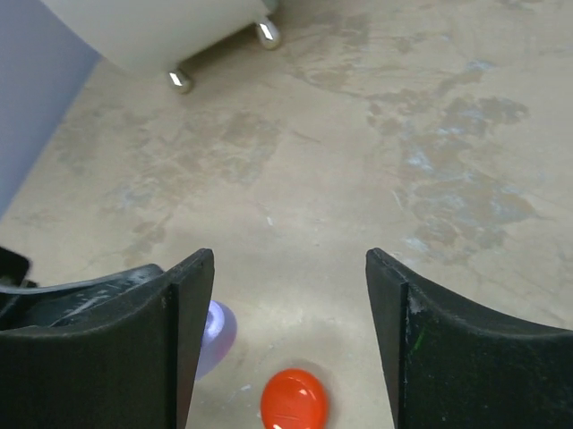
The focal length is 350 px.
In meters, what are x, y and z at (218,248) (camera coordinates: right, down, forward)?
(-0.070, 0.028, 0.334)

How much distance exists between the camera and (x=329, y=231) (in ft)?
0.978

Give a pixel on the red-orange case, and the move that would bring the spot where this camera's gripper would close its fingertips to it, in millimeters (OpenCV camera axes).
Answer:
(295,399), offset (3, 108, 90)

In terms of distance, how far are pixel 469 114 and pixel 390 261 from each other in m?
0.223

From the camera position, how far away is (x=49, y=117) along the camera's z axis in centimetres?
54.9

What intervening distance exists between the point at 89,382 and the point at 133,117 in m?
0.474

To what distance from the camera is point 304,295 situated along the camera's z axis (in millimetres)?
285

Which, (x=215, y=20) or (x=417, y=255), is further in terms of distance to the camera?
(x=215, y=20)

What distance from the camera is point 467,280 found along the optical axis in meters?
0.244

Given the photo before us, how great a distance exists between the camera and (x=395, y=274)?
0.110 m

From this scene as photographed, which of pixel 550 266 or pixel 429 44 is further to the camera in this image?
pixel 429 44

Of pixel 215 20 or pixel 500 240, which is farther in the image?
pixel 215 20

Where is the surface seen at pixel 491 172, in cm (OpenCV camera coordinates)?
(15.2, -3.6, 26.5)

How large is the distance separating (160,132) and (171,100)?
49 millimetres

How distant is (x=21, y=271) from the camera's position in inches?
9.83

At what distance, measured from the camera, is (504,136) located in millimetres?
272

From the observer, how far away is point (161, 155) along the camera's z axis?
41.7 centimetres

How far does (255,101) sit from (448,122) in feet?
0.667
